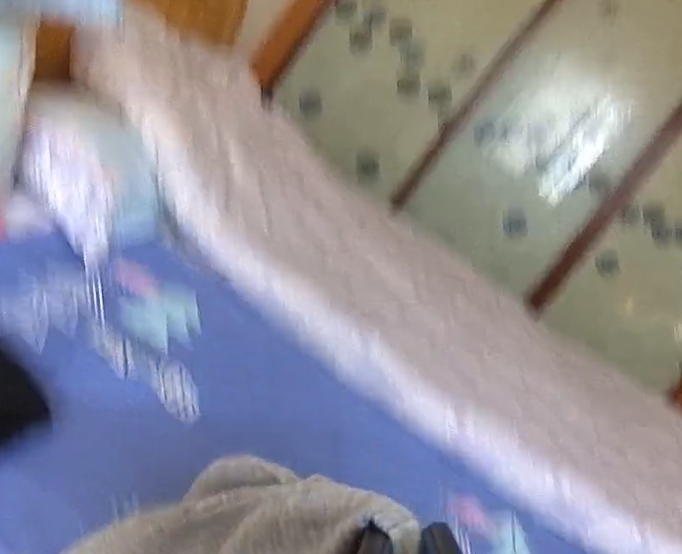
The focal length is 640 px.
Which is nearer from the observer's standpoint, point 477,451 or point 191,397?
point 191,397

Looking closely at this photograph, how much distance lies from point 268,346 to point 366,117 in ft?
4.96

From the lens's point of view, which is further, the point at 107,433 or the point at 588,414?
the point at 588,414

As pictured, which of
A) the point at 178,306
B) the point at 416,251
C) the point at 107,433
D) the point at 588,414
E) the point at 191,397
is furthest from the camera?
the point at 416,251

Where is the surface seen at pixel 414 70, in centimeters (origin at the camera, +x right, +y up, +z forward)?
(24.6, 74.9, 221.0)

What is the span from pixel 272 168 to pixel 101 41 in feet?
1.58

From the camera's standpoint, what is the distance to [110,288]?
2.678ft

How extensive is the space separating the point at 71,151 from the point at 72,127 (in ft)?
0.18

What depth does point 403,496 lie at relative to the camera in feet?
2.60

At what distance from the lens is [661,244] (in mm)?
2129

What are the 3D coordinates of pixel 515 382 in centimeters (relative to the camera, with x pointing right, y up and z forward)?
(33.7, -20.0, 119.3)

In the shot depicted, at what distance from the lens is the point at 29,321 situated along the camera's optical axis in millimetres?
656

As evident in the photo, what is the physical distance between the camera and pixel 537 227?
2223 millimetres

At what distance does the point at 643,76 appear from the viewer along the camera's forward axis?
204.4 centimetres

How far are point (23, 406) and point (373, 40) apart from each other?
6.582ft

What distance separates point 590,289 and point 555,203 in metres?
0.34

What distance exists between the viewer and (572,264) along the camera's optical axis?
2.22m

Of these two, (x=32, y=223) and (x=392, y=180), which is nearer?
(x=32, y=223)

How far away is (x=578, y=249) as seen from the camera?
2.20 meters

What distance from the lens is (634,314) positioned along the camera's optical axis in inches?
86.31

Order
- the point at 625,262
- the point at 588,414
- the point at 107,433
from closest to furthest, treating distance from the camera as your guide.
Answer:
1. the point at 107,433
2. the point at 588,414
3. the point at 625,262

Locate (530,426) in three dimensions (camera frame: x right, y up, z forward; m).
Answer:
(0.325, -0.252, 1.043)

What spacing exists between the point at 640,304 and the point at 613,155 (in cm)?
56.4
